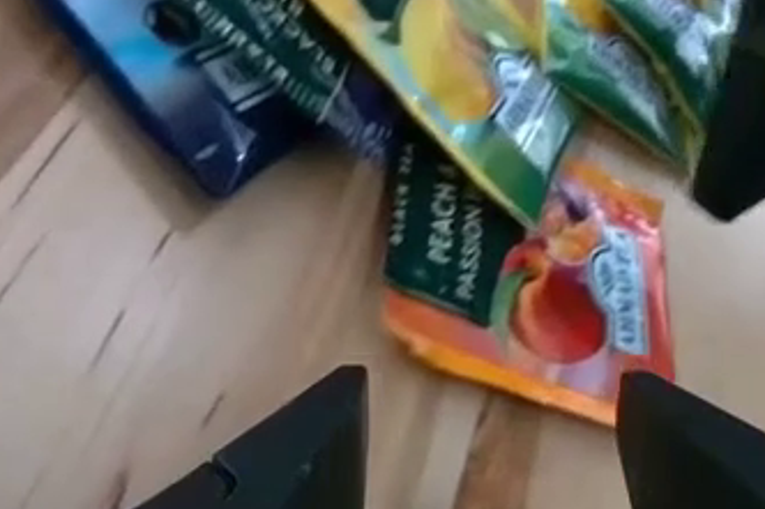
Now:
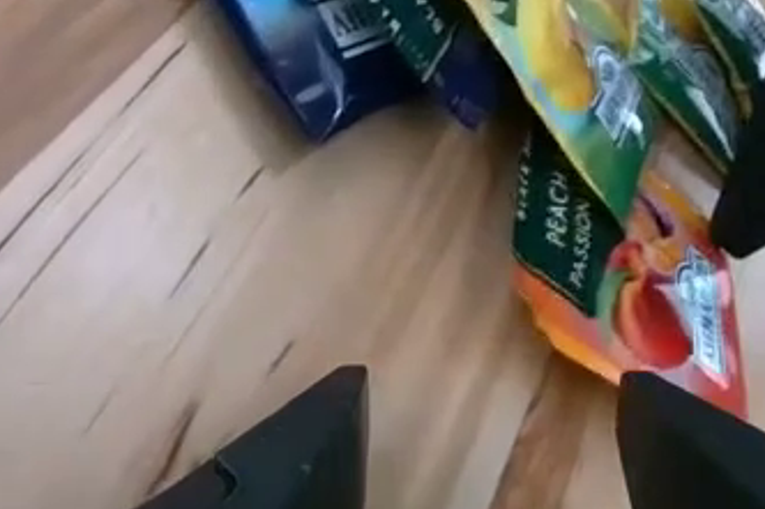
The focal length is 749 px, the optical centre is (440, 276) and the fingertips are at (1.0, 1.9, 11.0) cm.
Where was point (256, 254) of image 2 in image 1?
[176, 314]
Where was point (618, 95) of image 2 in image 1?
[524, 99]
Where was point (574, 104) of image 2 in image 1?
[470, 114]
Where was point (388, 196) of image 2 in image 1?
[303, 239]
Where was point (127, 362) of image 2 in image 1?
[55, 441]
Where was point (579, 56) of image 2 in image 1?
[476, 66]
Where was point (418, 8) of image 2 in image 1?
[305, 51]
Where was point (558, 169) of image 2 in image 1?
[444, 181]
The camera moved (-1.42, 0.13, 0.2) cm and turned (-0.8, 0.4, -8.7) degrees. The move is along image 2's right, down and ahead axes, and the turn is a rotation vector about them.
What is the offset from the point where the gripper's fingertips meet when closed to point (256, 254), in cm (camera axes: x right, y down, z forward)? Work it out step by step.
Same point in image 1: (176, 314)
Lens distortion: small
With the camera's turn undone = (176, 314) rotated by (0.8, -0.4, 8.7) degrees = (168, 263)
Shift in x = 168 - 256 = -88 px
Pixels from centre = 168 - 440 = -272 px
Depth = (focal length · move right - pixels from centre · move ahead) / shift = (749 · (-1.42) - (-272) · 0.2) / (-88) = (-1063.58 - (-54.4)) / (-88) = -1009.18 / (-88) = 11.5 cm
Right of the camera = (x - centre x) · depth / focal length = (256 - 440) · 11.5 / 749 = -2.8 cm
Down from the camera = (y - centre y) · depth / focal length = (254 - 276) · 11.5 / 749 = -0.3 cm
From the fingertips = (right, down, depth) - fingertips = (-2.8, -0.3, 11.5) - (1.0, 1.9, 11.0) = (-3.8, -2.2, 0.5) cm
Is that point where the fingertips would close? no
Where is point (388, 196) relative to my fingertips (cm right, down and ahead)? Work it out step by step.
Same point in image 1: (303, 239)
Lens distortion: small
With the camera's turn undone = (303, 239) rotated by (0.8, -0.4, 8.7) degrees = (305, 208)
Shift in x = 305 - 388 = -83 px
Pixels from centre = 305 - 440 = -135 px
Depth = (focal length · move right - pixels from centre · move ahead) / shift = (749 · (-1.42) - (-135) · 0.2) / (-83) = (-1063.58 - (-27)) / (-83) = -1036.58 / (-83) = 12.5 cm
Right of the camera = (x - centre x) · depth / focal length = (388 - 440) · 12.5 / 749 = -0.9 cm
Down from the camera = (y - centre y) · depth / focal length = (196 - 276) · 12.5 / 749 = -1.3 cm
From the fingertips = (right, down, depth) - fingertips = (-0.9, -1.3, 12.5) - (1.0, 1.9, 11.0) = (-1.9, -3.2, 1.5) cm
Is that point where the fingertips would close? no
